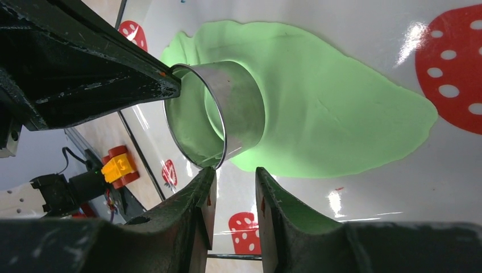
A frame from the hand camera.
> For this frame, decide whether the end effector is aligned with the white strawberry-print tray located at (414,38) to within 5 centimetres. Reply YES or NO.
NO
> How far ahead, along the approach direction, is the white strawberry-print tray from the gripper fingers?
approx. 1.6 centimetres
